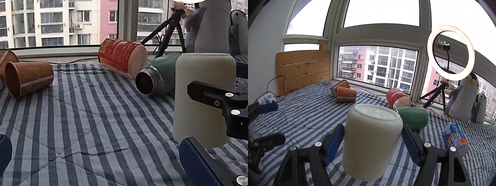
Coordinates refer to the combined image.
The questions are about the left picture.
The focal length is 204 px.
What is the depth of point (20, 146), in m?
0.256
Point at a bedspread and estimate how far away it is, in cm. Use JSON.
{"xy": [78, 130], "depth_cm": 29.5}
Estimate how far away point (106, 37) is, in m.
0.728
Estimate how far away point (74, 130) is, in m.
0.296
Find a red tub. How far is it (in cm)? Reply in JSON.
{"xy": [121, 56], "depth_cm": 45.7}
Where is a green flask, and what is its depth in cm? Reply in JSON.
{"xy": [156, 77], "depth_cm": 37.0}
